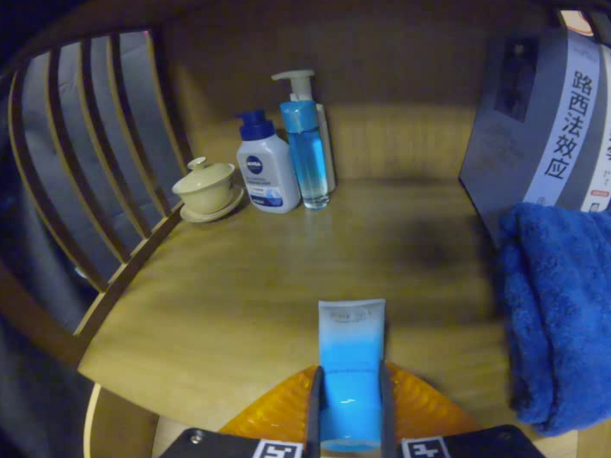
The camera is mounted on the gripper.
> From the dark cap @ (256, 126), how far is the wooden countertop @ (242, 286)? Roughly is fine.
My estimate is 185 millimeters.
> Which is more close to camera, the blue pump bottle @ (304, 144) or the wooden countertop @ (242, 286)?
Should be the wooden countertop.
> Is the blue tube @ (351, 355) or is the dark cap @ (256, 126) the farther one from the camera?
It would be the dark cap.
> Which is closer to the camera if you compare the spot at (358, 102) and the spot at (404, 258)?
Closer: the spot at (404, 258)
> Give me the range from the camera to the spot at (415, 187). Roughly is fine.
About 350 millimeters from the camera.
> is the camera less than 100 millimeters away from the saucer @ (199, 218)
no
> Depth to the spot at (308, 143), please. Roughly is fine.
About 287 millimeters from the camera.
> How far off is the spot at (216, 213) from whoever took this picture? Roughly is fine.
Roughly 348 millimeters from the viewpoint.
